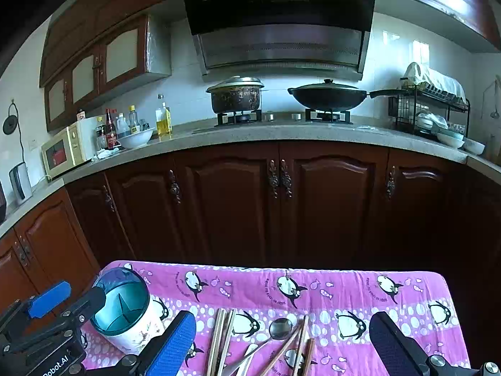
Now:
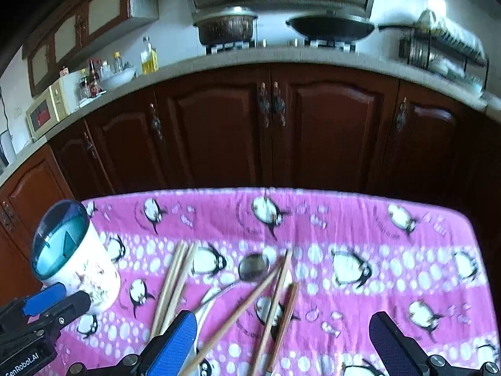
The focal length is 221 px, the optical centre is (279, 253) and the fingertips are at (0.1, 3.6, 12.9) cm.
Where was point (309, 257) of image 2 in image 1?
[320, 320]
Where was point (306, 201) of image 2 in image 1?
[317, 278]
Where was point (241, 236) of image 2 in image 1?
[269, 306]
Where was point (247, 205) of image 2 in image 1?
[273, 282]
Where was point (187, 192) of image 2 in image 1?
[223, 269]
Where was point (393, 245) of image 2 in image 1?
[381, 306]
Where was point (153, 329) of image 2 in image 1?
[207, 375]
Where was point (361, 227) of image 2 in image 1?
[358, 295]
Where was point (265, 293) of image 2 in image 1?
[291, 346]
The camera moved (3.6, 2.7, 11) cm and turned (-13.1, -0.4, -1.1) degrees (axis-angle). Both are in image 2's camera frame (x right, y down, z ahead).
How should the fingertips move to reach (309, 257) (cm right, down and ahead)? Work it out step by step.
Same point in image 1: (320, 320)
Lens distortion: too large to triangulate
Depth: about 28.2 cm
Right of the camera = (x - centre x) * depth / focal length = (309 - 279) * 28.2 / 221 = 3.8 cm
Down from the camera = (y - centre y) * depth / focal length = (257 - 253) * 28.2 / 221 = 0.5 cm
From the fingertips = (right, down, depth) - fingertips = (3.8, 0.5, 28.2) - (0.1, 3.6, 12.9) = (3.7, -3.1, 15.3) cm
If I closed now, would that point be between the fingertips? no
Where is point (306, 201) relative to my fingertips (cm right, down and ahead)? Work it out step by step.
Same point in image 1: (317, 278)
Lens distortion: too large to triangulate
Depth: about 29.5 cm
Right of the camera: about 3.8 cm
Down from the camera: about -7.1 cm
From the fingertips = (right, down, depth) - fingertips = (3.8, -7.1, 29.5) - (0.1, 3.6, 12.9) = (3.7, -10.7, 16.6) cm
If I closed now, would that point be between the fingertips? no
